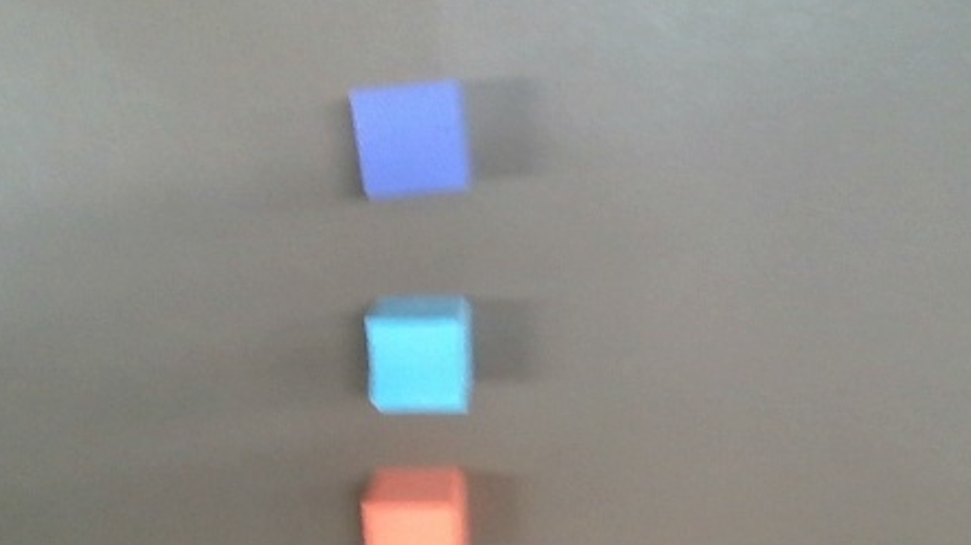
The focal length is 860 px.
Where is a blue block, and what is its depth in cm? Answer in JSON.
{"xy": [413, 140], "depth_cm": 49.5}
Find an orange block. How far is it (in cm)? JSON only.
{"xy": [413, 506], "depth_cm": 58.8}
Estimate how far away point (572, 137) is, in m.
0.55
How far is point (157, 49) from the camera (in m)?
0.54
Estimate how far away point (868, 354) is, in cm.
59.5
